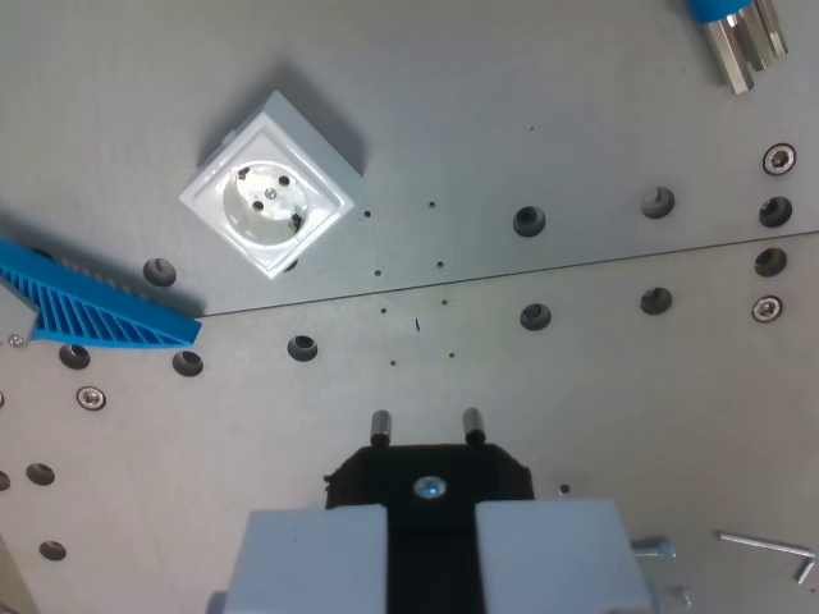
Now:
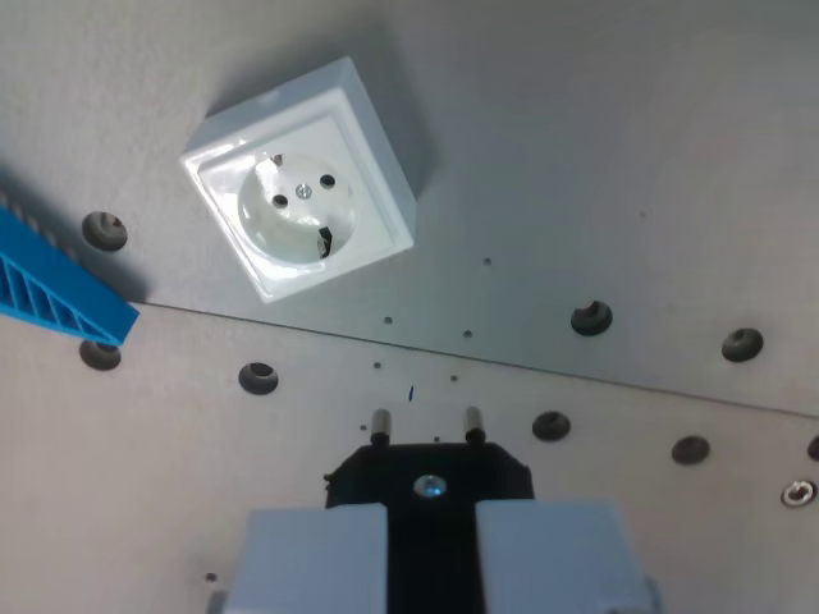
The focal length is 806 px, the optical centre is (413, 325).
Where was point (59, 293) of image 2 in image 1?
[139, 320]
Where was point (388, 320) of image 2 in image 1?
[378, 273]
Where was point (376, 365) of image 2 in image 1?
[383, 310]
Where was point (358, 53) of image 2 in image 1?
[284, 85]
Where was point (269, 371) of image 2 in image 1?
[310, 341]
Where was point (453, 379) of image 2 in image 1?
[444, 303]
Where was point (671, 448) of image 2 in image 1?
[638, 304]
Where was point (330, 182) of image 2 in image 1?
[286, 180]
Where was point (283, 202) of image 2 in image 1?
[260, 206]
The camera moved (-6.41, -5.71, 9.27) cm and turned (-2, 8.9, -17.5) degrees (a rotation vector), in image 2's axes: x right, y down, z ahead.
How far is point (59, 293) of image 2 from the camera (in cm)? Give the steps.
Match in image 1: (139, 320)
Lens distortion: small
Without the rotation = (139, 320) rotated by (2, -8.9, 17.5) degrees = (11, 183)
Parallax in y = 183 - 293 = -110 px
Pixels from centre = 183 - 325 = -142 px
Depth = (focal length * move down - pixels from centre * move ahead) / parallax = (806 * (-5.71) - (-142) * 9.27) / (-110) = (-4602.26 - (-1316.34)) / (-110) = -3285.92 / (-110) = 29.9 cm
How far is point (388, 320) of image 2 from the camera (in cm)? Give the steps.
Match in image 1: (378, 273)
Lens distortion: small
Without the rotation = (378, 273) rotated by (2, -8.9, 17.5) degrees = (274, 216)
Parallax in x = 274 - 388 = -114 px
Pixels from centre = 274 - 413 = -139 px
Depth = (focal length * move right - pixels from centre * move ahead) / parallax = (806 * (-6.41) - (-139) * 9.27) / (-114) = (-5166.46 - (-1288.53)) / (-114) = -3877.93 / (-114) = 34.0 cm
